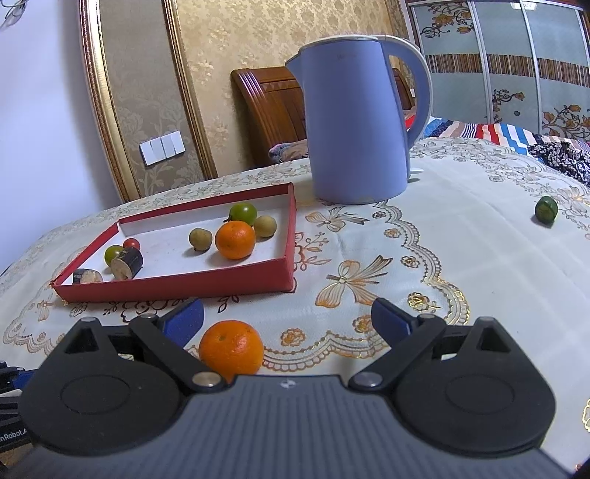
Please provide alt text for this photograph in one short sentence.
A robotic gripper faces a patterned tablecloth bearing a blue pitcher-like kettle, fruit and a red-rimmed tray.
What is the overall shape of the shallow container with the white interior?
Rectangular, with raised sides
What is the Euclidean distance between the tall blue kettle at (x=358, y=122) and the orange at (x=231, y=350) in inches?
12.1
Camera-to-tall blue kettle at (x=358, y=122) range in inches?
13.1
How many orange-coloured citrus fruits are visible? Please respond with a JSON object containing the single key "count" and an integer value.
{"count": 2}
What's the z-distance of point (x=458, y=166) from the camera in inches?
17.0
